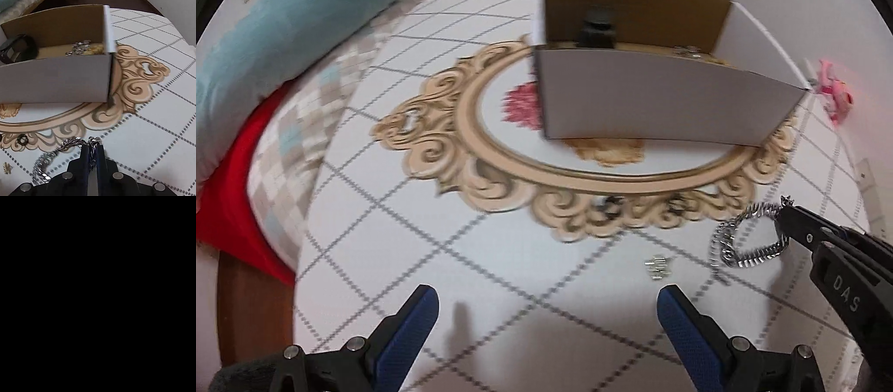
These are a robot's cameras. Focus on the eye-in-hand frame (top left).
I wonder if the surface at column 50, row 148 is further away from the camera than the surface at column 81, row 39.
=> no
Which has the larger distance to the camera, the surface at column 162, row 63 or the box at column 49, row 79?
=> The surface at column 162, row 63, it's more distant.
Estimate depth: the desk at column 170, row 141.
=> Close to 13.1 centimetres.
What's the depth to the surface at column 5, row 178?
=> The camera is 10.6 centimetres from the surface at column 5, row 178.
